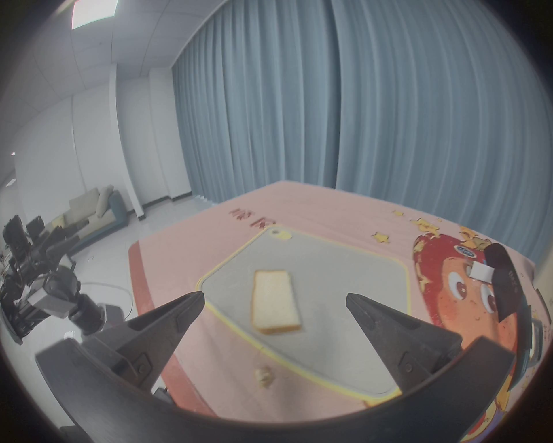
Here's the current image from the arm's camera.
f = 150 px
I'd like the distance from the camera to the spot at <193, 170>. In cm, please.
About 249 cm

Could you estimate how far the spot at <328, 211> is from the camera? In cm, please.
About 36 cm

The spot at <172, 204> is how far from the camera? In cm, please.
About 264 cm

is the spot at <266, 190> closer than 40 cm to the camera
Return a boolean.
False

Is the spot at <239, 192> less than 300 cm away from where the picture was taken? Return a boolean.
True

